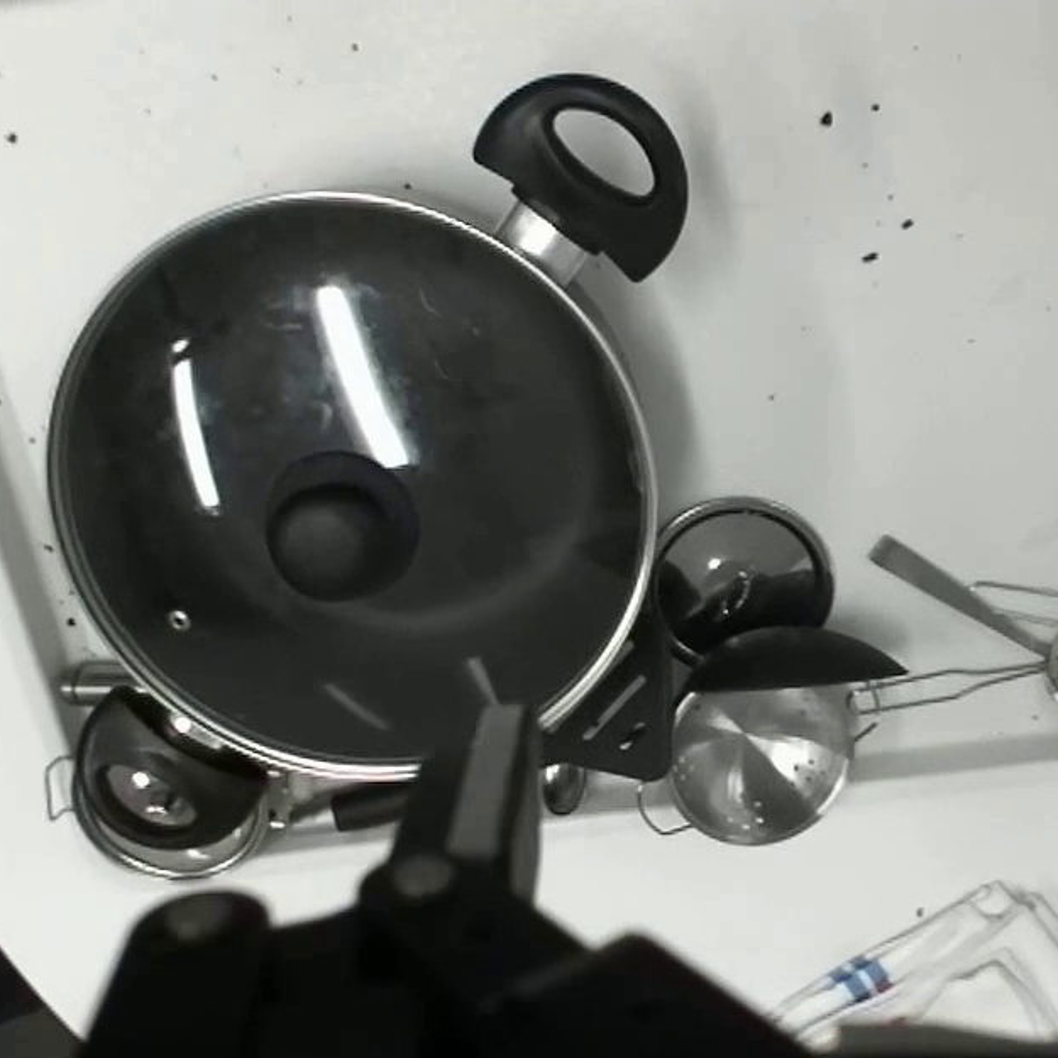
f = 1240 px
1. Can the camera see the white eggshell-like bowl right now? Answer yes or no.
No.
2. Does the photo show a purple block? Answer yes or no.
No.
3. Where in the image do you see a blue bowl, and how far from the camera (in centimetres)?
No blue bowl in view, so I can't say.
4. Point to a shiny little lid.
x=745, y=559
